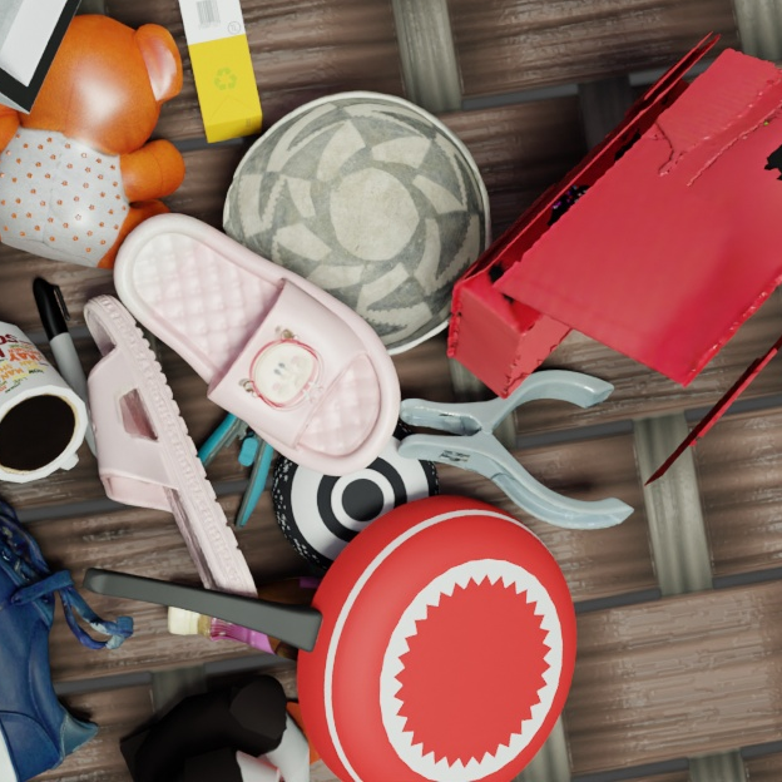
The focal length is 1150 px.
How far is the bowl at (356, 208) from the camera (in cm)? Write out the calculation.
Edges: (234, 170), (447, 327)
Real span across the line of sight ~ 18.3 cm
Apparent span = sqrt((447 - 234)**2 + (327 - 170)**2) = 265 px
Distance from the camera = focal length * real span / apparent span = 1150 * 18.3 / 265 = 79.4 cm
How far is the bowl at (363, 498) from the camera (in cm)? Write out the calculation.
Edges: (298, 554), (432, 462)
Real span across the line of sight ~ 11.3 cm
Apparent span = sqrt((432 - 298)**2 + (554 - 462)**2) = 163 px
Distance from the camera = focal length * real span / apparent span = 1150 * 11.3 / 163 = 79.7 cm
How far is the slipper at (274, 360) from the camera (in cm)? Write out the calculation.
Edges: (126, 236), (392, 440)
Real span across the line of sight ~ 22.2 cm
Apparent span = sqrt((392 - 126)**2 + (440 - 236)**2) = 335 px
Distance from the camera = focal length * real span / apparent span = 1150 * 22.2 / 335 = 76.2 cm
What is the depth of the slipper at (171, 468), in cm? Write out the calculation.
Edges: (89, 300), (215, 590)
Real span across the line of sight ~ 21.3 cm
Apparent span = sqrt((215 - 89)**2 + (590 - 300)**2) = 316 px
Distance from the camera = focal length * real span / apparent span = 1150 * 21.3 / 316 = 77.5 cm
